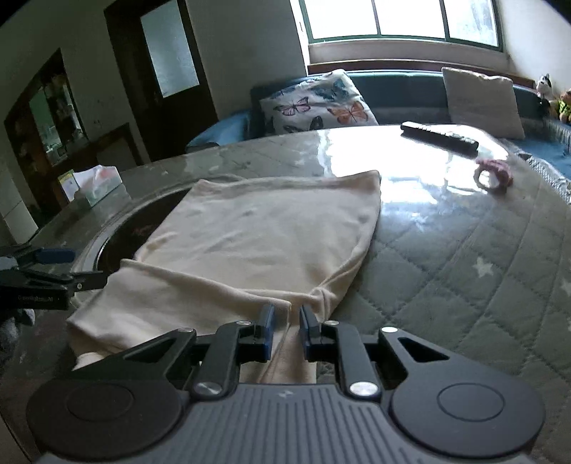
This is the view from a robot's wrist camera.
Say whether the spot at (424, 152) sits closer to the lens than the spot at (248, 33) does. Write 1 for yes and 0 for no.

1

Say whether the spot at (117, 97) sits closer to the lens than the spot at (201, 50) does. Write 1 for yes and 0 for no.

0

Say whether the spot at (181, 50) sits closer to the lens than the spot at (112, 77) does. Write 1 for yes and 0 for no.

0

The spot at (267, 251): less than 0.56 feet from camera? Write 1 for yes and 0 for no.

0

